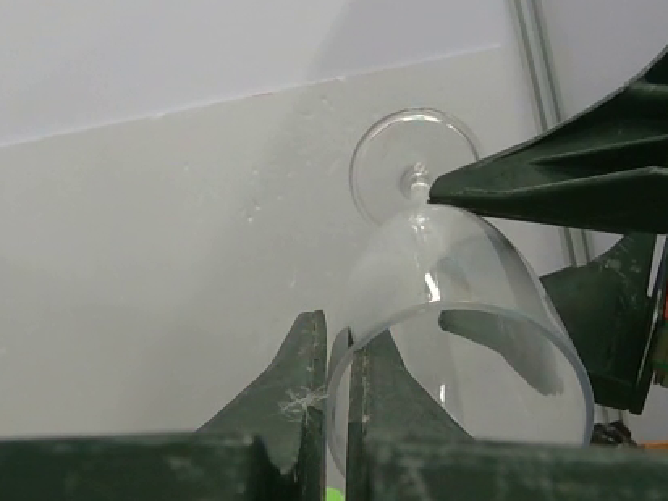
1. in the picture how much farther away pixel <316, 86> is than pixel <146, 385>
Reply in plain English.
3.7 inches behind.
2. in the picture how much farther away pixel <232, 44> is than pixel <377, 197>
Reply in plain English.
13.2 inches behind.
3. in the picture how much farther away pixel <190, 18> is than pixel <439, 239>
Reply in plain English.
17.9 inches behind.
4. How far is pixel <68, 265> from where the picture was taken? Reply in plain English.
It's about 22.4 inches away.
